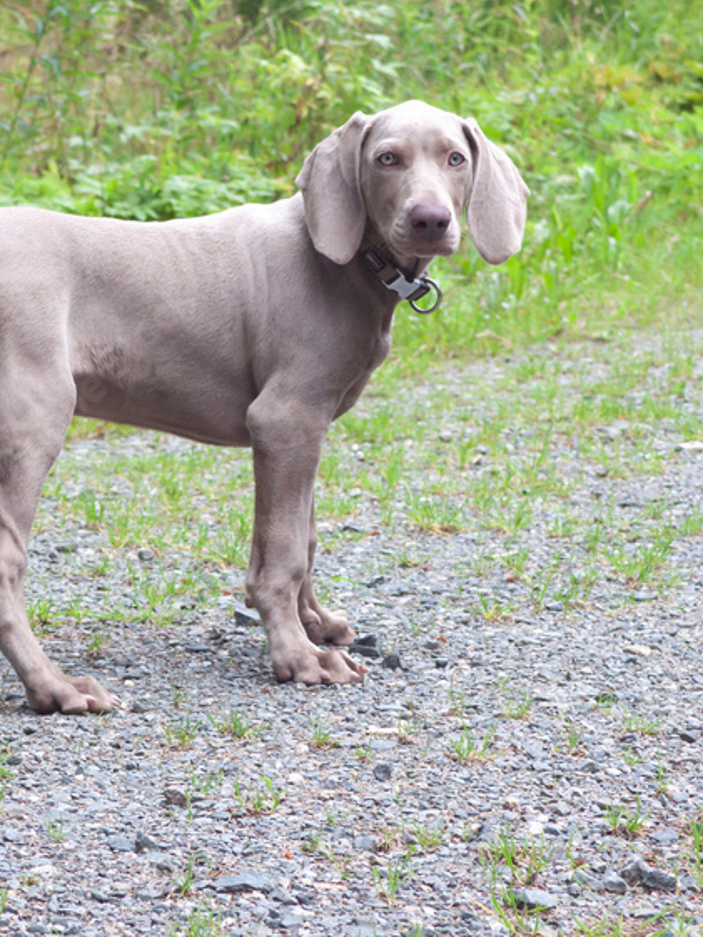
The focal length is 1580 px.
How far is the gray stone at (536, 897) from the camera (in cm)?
297.1
